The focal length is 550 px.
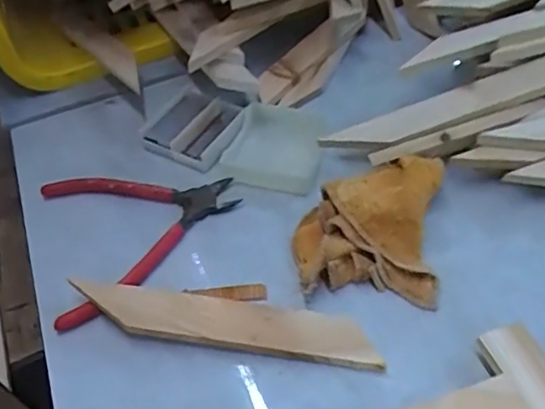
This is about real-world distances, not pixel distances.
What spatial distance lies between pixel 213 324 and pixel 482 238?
188 mm

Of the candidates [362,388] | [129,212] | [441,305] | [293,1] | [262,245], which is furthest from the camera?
[293,1]

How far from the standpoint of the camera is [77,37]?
1.832 ft

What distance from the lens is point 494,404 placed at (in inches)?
11.17

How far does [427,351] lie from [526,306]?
70mm

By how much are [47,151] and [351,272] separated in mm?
302

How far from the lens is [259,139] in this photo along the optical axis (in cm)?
45.2

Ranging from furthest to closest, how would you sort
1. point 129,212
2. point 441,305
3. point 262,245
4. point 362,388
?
point 129,212 > point 262,245 > point 441,305 > point 362,388

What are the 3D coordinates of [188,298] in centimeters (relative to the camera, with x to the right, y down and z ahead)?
(-5.2, 5.8, 34.1)

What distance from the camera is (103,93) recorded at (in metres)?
0.507

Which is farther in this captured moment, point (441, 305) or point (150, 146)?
point (150, 146)

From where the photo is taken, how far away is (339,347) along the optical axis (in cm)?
31.8

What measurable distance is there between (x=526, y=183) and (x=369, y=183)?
11.2 cm

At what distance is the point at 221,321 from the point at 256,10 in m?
0.280

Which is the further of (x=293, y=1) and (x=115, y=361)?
(x=293, y=1)

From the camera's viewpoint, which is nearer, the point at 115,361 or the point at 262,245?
the point at 115,361

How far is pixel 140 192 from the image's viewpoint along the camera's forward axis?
16.78 inches

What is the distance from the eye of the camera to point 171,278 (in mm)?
370

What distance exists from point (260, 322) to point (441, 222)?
14.9 cm

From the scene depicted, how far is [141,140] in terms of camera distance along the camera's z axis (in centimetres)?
46.0

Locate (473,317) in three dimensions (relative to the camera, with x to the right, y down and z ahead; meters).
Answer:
(0.122, 0.069, 0.337)

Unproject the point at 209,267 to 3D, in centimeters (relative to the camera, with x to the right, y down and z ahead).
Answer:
(-4.3, 4.2, 37.5)

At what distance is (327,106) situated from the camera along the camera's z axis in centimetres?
48.1
